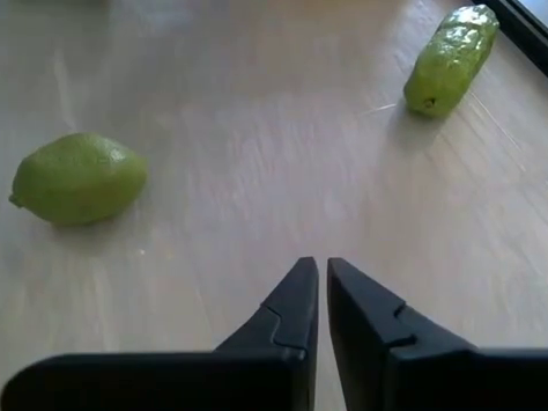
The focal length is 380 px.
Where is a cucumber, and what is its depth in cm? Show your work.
Position in the image: (453, 56)
Edges: (426, 44), (474, 74)
Span in the image = sqrt((474 - 426)^2 + (74 - 44)^2) = 57 px
Physical span: about 3.9 cm
Distance = focal length * physical span / span in the image = 380 * 3.9 / 57 = 26.0 cm
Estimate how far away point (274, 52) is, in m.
0.293
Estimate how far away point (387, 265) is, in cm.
21.4
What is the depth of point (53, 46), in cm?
26.7
